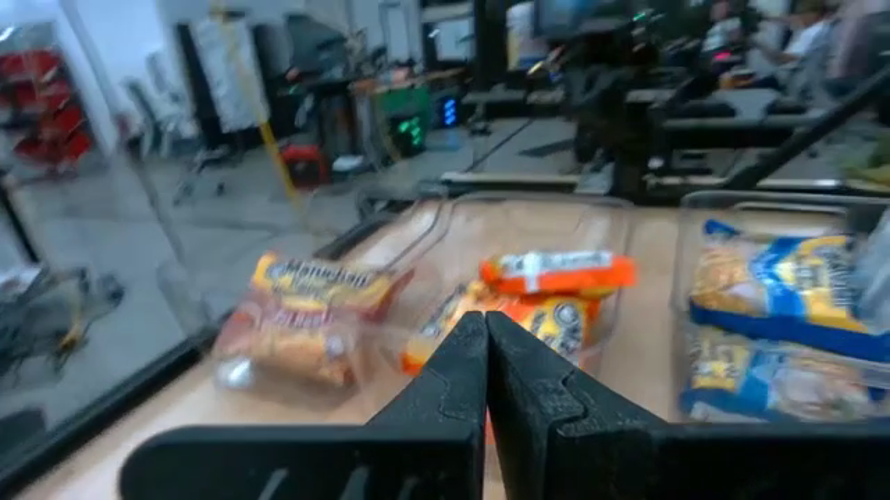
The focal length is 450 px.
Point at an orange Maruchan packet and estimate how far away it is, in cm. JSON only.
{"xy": [586, 275], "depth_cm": 32.6}
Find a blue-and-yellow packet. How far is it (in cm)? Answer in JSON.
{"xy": [773, 293], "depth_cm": 31.9}
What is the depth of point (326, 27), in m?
4.24
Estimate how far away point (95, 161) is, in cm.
451.1
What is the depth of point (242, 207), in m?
3.99
